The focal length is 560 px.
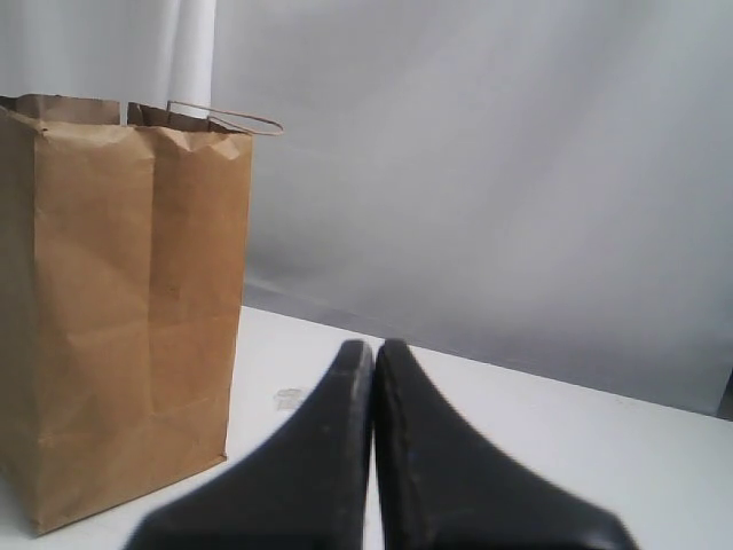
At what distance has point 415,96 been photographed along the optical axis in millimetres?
764

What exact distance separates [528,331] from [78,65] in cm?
75.0

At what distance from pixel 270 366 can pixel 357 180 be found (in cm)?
31.1

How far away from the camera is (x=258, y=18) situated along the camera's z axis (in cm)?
80.4

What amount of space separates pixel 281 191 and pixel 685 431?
2.012 feet

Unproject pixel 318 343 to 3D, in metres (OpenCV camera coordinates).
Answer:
(-0.059, 0.117, 0.718)

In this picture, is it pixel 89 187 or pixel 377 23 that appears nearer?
pixel 89 187

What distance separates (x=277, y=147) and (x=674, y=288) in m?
0.576

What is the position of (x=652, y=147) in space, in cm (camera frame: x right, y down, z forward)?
(34.8, -12.6, 69.1)

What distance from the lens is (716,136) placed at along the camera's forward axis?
0.670 meters

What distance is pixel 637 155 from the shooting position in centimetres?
69.8

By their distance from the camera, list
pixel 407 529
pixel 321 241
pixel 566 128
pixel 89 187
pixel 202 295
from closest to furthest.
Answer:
pixel 407 529
pixel 89 187
pixel 202 295
pixel 566 128
pixel 321 241

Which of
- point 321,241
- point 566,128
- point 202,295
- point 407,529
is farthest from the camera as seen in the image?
point 321,241

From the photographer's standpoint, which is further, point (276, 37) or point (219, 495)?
point (276, 37)

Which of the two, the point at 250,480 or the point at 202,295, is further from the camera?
the point at 202,295

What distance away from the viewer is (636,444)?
59.0 cm

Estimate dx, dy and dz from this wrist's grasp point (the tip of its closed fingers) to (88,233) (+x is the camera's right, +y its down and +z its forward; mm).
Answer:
(-170, -45, 227)

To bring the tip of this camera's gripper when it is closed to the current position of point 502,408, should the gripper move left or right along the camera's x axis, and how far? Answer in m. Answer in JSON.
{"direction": "right", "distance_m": 0.148}

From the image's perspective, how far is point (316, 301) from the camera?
0.910 meters

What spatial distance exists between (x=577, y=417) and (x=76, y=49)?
2.714 ft

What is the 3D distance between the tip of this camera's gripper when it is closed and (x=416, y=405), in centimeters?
3.5

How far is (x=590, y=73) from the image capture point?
0.691 m

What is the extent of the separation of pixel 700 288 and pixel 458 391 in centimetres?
34.2

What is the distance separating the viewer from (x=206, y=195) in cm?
38.8

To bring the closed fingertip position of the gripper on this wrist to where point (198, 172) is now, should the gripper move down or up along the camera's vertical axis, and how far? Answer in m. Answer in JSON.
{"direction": "up", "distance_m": 0.087}

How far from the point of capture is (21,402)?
378 mm

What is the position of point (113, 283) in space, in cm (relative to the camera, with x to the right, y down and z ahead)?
(-16.2, 2.1, 36.6)
